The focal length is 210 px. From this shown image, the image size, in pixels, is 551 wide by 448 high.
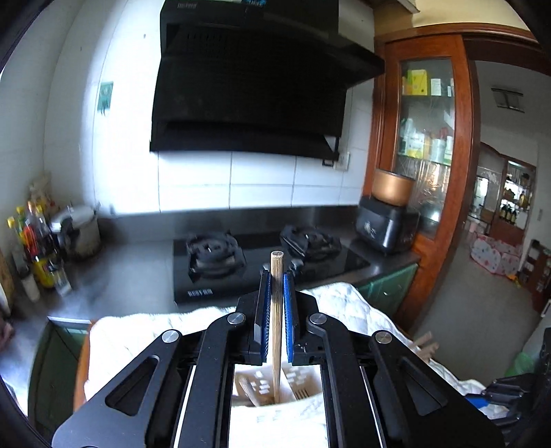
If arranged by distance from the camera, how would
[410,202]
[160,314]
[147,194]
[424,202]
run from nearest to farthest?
[160,314]
[147,194]
[424,202]
[410,202]

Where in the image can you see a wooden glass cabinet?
[426,138]

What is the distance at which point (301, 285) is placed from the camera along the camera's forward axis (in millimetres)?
676

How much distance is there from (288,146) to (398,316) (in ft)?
3.810

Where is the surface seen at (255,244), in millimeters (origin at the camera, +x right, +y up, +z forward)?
(-98, -93, 926)

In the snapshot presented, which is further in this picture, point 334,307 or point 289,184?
point 289,184

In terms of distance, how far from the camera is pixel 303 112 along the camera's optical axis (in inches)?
34.48

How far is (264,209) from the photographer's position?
41.23 inches

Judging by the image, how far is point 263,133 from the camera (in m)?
0.868

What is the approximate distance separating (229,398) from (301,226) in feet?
3.205

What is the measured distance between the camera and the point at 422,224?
997 millimetres

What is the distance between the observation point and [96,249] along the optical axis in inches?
24.72

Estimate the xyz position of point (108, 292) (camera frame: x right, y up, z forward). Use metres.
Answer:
(-0.526, -0.215, 0.477)

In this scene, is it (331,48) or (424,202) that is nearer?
(331,48)

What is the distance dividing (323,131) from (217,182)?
0.567 m

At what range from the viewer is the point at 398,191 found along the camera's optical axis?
85.8cm

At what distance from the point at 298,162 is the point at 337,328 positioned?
1.048 m

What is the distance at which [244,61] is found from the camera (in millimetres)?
661

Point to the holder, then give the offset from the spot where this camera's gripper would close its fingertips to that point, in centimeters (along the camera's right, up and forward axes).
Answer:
[265,385], offset (-1.7, -18.5, 9.5)
